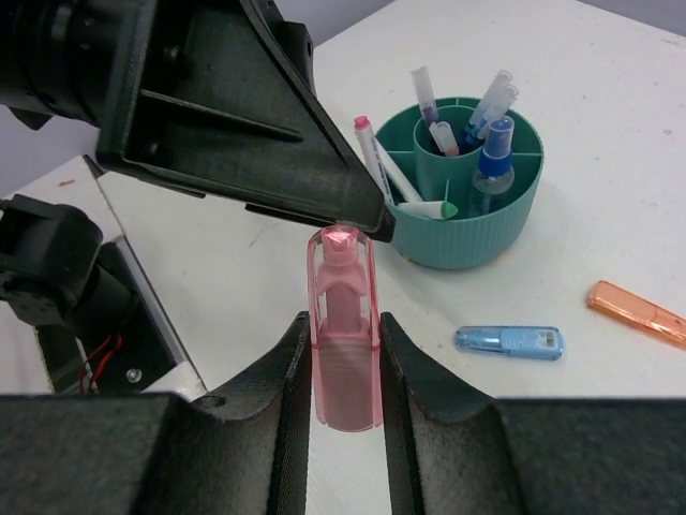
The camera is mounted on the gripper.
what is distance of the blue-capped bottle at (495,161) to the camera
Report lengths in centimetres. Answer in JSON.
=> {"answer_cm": 29.7}
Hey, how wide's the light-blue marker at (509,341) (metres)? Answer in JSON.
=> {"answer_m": 0.024}
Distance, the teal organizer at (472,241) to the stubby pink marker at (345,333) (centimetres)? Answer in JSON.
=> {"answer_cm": 22.9}
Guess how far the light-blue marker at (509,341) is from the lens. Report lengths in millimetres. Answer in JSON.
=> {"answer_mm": 346}
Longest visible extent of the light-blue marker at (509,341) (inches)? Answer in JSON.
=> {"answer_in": 3.4}
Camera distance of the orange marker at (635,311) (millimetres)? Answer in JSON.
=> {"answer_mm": 341}
